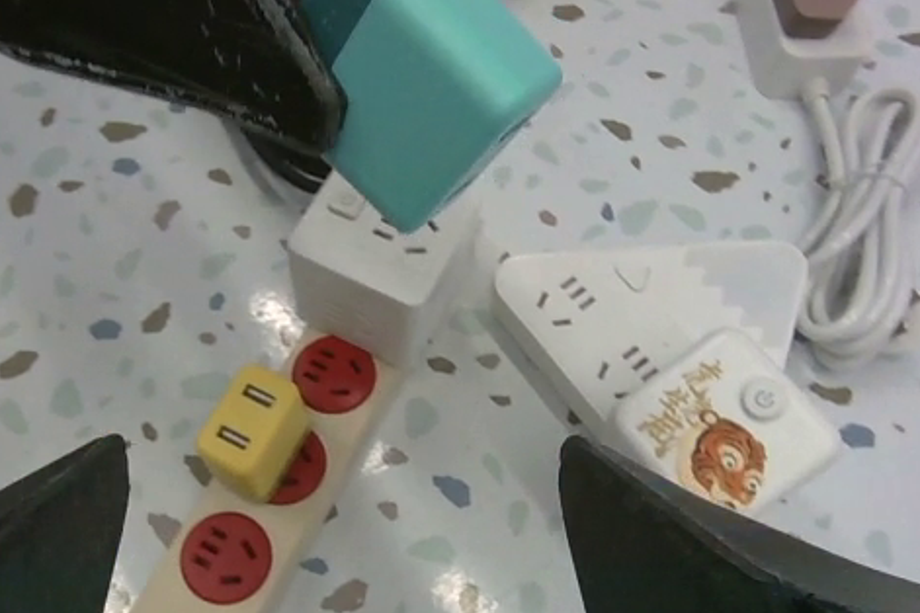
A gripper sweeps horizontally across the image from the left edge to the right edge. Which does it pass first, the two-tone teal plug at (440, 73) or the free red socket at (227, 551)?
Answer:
the free red socket
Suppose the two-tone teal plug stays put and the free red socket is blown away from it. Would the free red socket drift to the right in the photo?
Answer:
no
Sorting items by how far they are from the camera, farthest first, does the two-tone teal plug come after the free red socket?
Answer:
yes
